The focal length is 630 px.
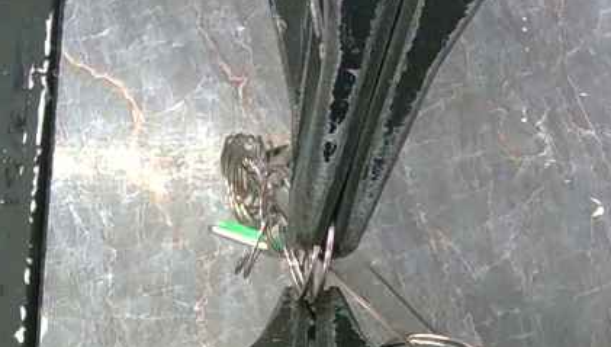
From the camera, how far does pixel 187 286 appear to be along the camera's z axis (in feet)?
1.181

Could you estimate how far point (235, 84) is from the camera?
0.391m

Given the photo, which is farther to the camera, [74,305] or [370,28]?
[74,305]

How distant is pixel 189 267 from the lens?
363 millimetres

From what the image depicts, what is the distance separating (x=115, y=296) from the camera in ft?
1.172

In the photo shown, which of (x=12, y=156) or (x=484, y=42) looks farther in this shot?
(x=484, y=42)

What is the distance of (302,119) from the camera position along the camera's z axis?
4.78 inches

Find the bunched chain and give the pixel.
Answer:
(248, 176)

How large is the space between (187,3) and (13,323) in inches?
8.55

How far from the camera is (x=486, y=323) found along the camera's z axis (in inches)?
14.15

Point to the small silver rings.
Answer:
(311, 263)

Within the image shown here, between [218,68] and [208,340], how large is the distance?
0.537ft

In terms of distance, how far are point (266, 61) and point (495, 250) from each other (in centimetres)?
18.1

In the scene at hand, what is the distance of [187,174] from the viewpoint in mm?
376

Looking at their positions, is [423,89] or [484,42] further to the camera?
[484,42]

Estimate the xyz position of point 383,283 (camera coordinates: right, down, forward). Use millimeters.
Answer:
(46, 65, 363)

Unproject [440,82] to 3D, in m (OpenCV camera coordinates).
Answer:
(0.084, -0.056, 0.395)

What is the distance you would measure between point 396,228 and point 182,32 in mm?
179

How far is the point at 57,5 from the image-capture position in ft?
1.313
